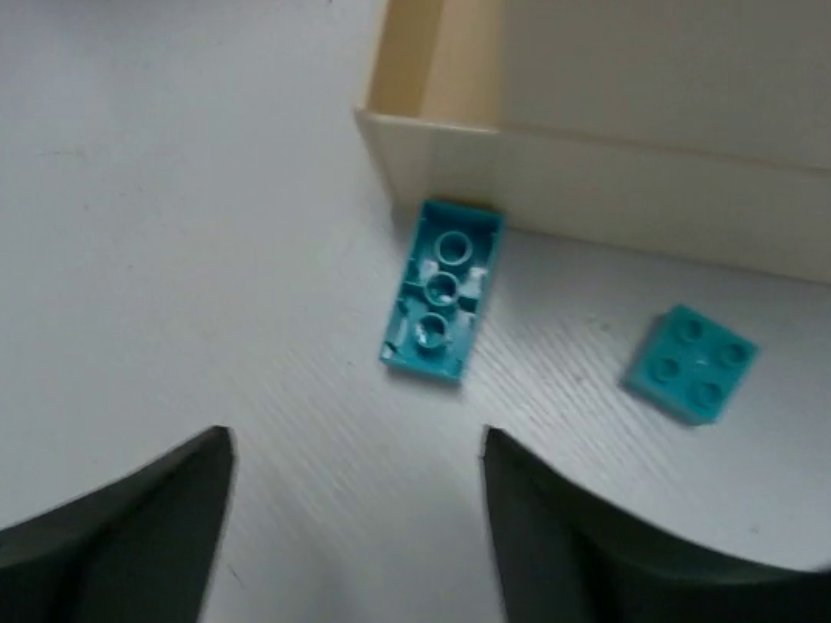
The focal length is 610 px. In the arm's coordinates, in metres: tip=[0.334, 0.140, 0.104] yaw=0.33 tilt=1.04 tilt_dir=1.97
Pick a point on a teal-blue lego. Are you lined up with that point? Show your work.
Teal-blue lego: pixel (434, 319)
Going straight down, the gripper lands at: (396, 453)
Gap right in the image ~ 0.017 m
Gap up in the image ~ 0.048 m
Image right, in the arm's axes = (cos(yaw), sin(yaw)) = (cos(0.33), sin(0.33)) = (0.946, 0.324)
Image up, in the arm's axes = (-sin(yaw), cos(yaw)) = (-0.324, 0.946)
Move = gap right * image right + gap up * image up = 0.017 * (0.946, 0.324) + 0.048 * (-0.324, 0.946) = (0.001, 0.051) m
Target = tip + move = (0.334, 0.140) + (0.001, 0.051) = (0.335, 0.191) m
Distance to move = sqrt(0.001**2 + 0.051**2) = 0.051 m
Lined up (within 0.02 m)? 0.051 >= 0.02, so no
